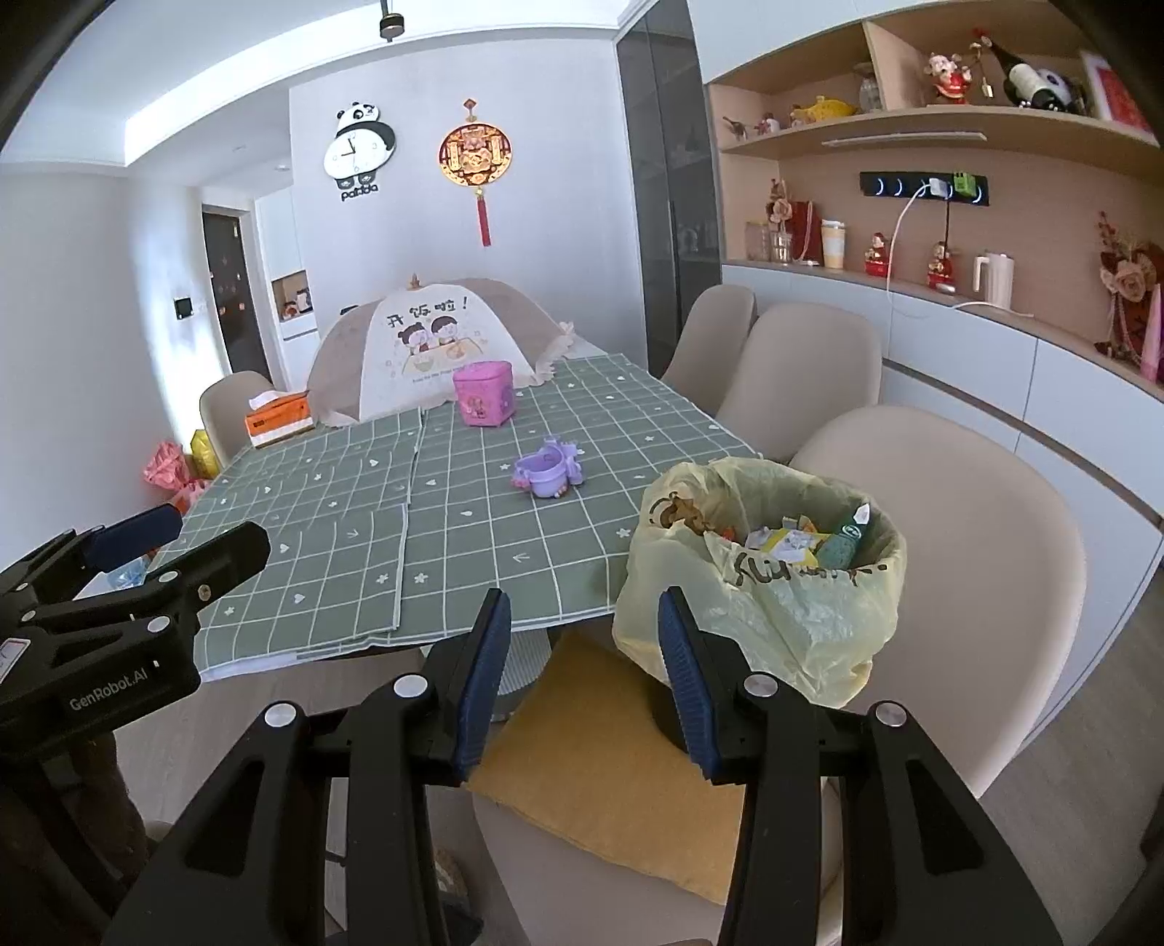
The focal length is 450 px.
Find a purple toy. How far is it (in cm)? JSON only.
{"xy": [543, 484], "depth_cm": 48.6}
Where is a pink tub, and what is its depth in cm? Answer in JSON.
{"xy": [482, 386], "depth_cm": 67.0}
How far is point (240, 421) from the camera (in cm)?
131.9
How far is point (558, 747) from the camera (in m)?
0.46
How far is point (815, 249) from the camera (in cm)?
132.9
